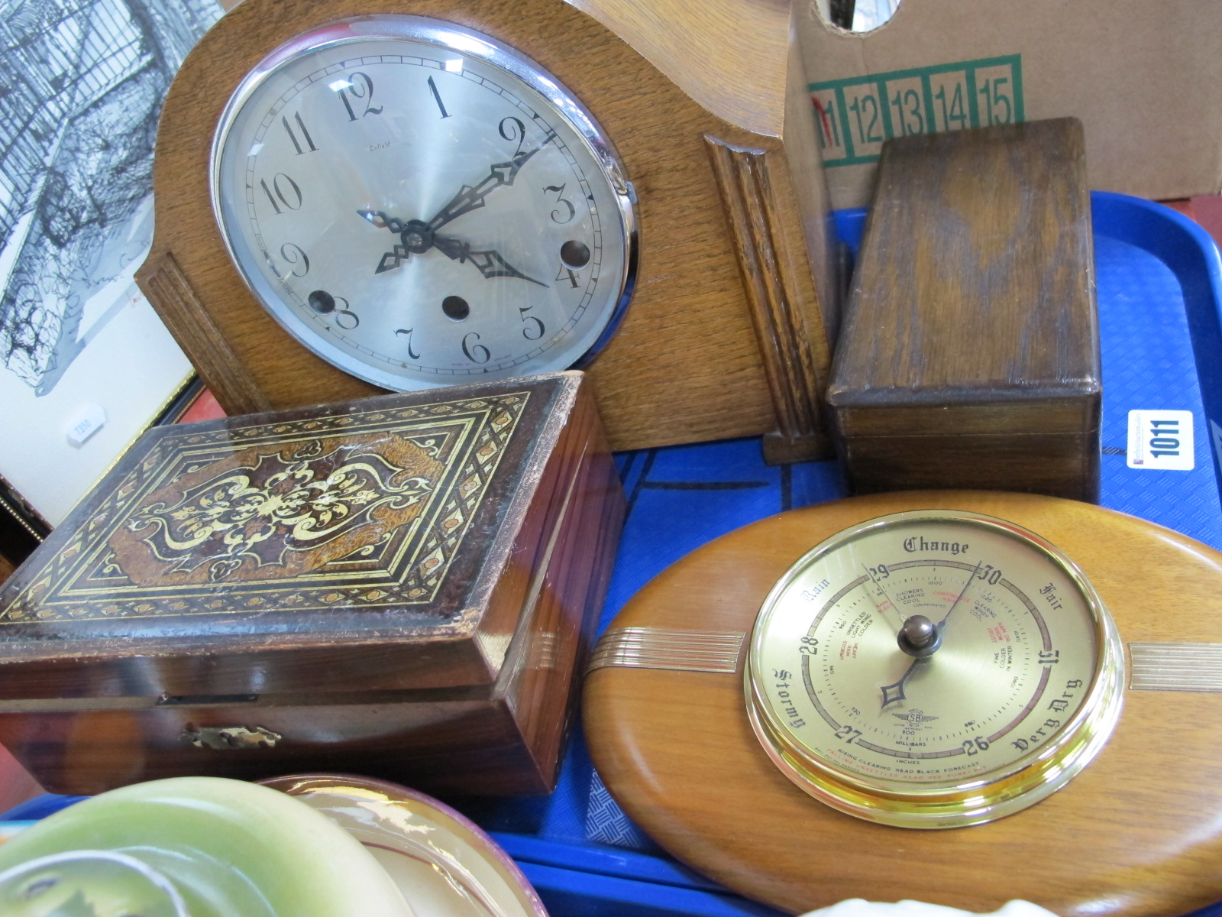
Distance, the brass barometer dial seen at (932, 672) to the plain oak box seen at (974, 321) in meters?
0.133 metres
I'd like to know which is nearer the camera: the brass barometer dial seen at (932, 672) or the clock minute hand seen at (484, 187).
the brass barometer dial
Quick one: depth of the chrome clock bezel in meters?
0.486 metres
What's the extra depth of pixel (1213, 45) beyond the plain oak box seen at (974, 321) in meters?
0.092 metres
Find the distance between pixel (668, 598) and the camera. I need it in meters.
0.492 metres
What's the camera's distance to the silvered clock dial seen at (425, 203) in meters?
0.525 metres
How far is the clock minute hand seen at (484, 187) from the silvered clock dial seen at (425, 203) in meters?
0.024 metres
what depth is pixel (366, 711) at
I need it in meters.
0.460 metres
